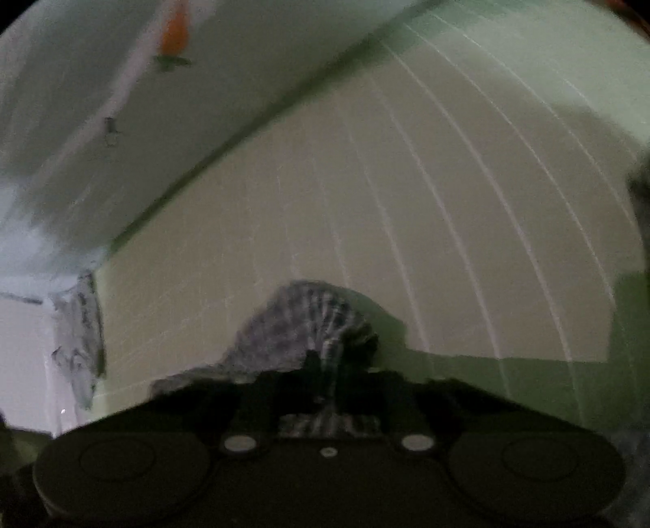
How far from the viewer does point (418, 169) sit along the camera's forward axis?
201mm

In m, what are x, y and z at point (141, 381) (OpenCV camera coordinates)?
(-0.265, 0.132, 0.346)

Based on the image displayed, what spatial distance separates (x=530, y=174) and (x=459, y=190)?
0.05m

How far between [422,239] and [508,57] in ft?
0.67

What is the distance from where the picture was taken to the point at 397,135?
21.9 cm

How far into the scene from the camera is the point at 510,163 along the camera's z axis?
0.17 m

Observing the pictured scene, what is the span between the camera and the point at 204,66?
8.46 inches

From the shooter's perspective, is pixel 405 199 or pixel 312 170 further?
pixel 312 170

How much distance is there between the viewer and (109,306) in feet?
1.55

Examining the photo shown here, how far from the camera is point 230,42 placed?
0.654 feet

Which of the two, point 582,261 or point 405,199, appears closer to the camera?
point 582,261

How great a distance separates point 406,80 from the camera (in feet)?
0.75

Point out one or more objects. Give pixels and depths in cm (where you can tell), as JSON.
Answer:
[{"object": "checked garment", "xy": [301, 321]}, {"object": "crumpled grey garment", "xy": [81, 337], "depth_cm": 45.3}]

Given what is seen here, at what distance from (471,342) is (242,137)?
1.089ft

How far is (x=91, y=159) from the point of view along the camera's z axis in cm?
26.0

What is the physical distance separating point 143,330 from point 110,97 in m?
0.31

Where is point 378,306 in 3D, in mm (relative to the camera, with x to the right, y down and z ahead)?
(29, 12, 189)
